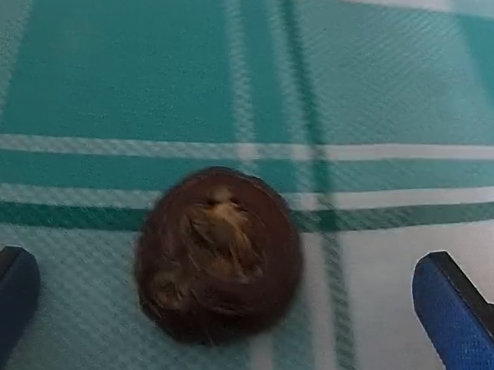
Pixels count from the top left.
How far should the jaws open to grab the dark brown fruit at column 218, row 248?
approximately 3.8 centimeters
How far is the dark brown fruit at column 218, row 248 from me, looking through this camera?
approximately 10.0 centimeters
